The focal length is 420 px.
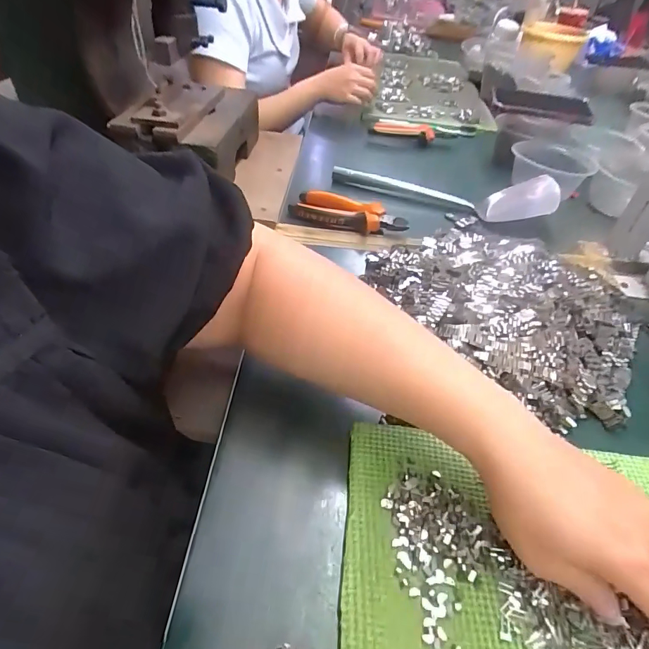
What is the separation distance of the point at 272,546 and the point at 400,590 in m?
0.081

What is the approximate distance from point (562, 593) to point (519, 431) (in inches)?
4.29

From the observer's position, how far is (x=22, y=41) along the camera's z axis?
53.8cm

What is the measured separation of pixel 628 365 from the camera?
39.8 cm

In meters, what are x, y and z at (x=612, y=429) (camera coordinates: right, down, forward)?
(0.242, 0.088, 0.350)

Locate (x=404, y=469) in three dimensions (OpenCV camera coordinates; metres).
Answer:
(0.057, 0.104, 0.297)

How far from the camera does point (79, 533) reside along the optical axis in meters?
0.166

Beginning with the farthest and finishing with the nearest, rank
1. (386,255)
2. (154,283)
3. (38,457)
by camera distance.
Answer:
(386,255)
(154,283)
(38,457)

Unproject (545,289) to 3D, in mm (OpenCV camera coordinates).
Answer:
(218, -34, 410)

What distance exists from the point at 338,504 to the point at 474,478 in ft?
0.324

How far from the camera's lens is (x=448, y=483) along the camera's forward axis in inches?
11.44

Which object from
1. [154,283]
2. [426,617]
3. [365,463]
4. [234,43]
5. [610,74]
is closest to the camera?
[154,283]

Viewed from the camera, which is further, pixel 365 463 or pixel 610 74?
pixel 610 74

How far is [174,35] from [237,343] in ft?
1.605

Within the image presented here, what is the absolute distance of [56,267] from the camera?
0.184 m

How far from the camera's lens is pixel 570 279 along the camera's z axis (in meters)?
0.436

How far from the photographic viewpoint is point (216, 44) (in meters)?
0.865

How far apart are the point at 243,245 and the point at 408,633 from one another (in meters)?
0.238

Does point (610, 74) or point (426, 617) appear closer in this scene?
point (426, 617)

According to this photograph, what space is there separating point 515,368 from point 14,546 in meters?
0.333

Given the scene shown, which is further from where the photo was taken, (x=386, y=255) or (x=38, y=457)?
(x=386, y=255)

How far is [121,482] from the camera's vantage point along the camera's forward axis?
0.627 feet

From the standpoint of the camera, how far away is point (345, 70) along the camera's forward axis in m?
0.868
